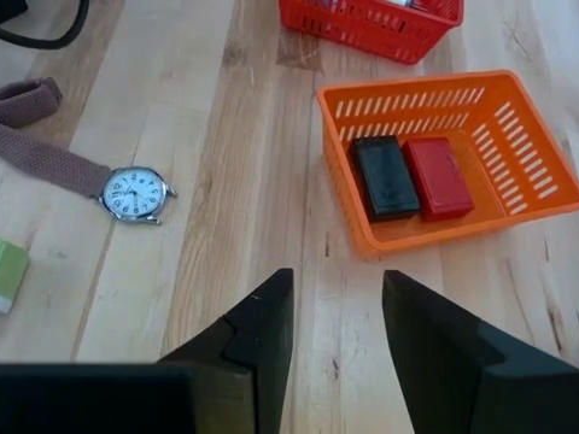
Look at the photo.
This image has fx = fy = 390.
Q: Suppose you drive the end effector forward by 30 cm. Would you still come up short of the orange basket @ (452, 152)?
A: No.
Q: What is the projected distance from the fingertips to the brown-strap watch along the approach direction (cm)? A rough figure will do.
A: Approximately 15 cm.
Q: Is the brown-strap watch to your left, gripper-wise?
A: Yes.
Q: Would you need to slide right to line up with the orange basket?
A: Yes.
